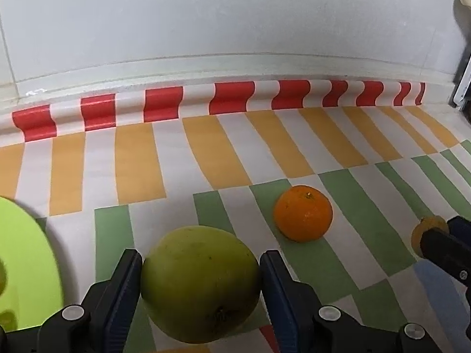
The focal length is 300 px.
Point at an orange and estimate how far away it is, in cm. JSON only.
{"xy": [302, 209], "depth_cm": 19.3}
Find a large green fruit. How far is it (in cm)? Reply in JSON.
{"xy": [200, 274], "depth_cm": 9.7}
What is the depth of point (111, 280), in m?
0.09
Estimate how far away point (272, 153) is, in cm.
27.8
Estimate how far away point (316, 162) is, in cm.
27.3
